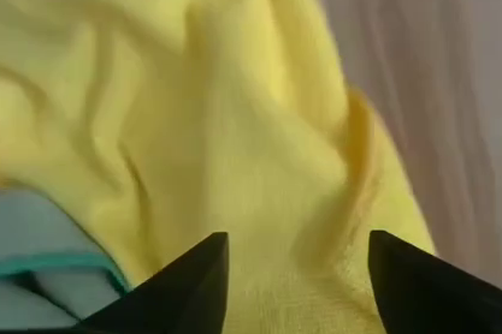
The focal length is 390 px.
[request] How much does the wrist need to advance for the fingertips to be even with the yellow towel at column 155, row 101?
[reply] 7.5 cm
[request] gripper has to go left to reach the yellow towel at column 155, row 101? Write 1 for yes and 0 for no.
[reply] 1
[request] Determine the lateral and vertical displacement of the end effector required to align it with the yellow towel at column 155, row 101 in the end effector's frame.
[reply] 5.8 cm to the left / 2.9 cm up
